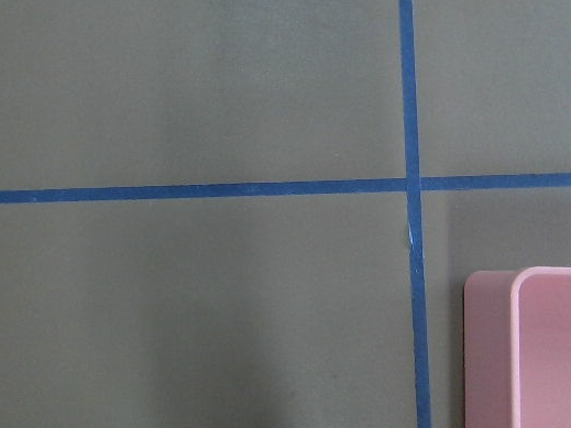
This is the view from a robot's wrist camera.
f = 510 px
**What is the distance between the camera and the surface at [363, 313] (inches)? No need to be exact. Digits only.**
15

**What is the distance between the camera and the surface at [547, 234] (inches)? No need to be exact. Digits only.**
15

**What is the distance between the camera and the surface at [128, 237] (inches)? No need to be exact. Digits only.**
15

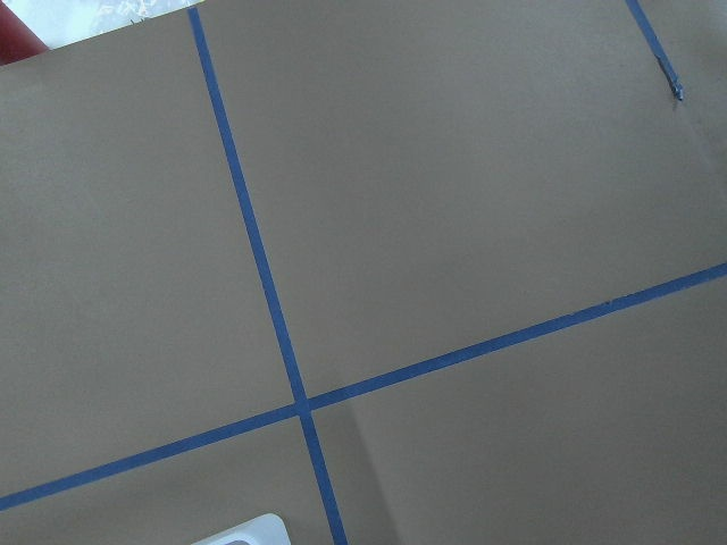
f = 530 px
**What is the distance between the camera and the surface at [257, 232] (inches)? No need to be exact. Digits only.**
18

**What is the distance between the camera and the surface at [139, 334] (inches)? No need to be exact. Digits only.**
18

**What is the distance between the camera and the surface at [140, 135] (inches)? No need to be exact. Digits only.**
19

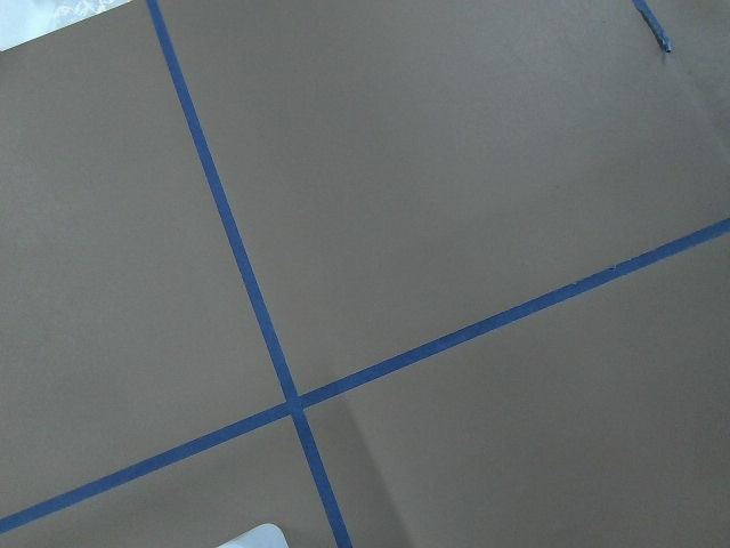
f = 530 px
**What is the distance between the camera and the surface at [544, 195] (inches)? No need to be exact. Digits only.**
17

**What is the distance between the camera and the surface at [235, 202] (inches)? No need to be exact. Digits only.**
17

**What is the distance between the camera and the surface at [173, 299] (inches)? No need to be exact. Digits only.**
17

